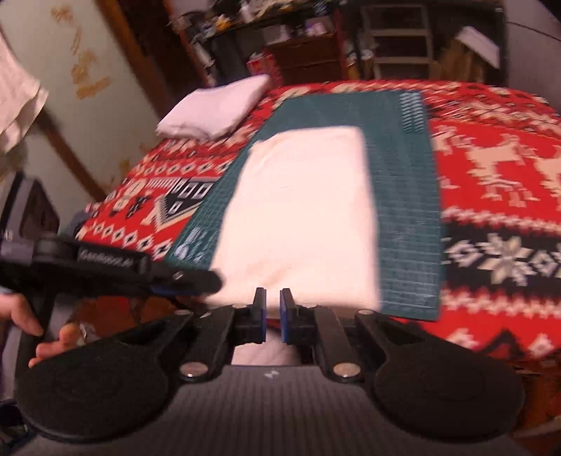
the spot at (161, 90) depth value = 1585 mm
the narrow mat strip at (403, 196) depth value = 256 mm
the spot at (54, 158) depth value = 1074 mm
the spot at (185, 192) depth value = 411 mm
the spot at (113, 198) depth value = 518 mm
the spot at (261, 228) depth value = 234 mm
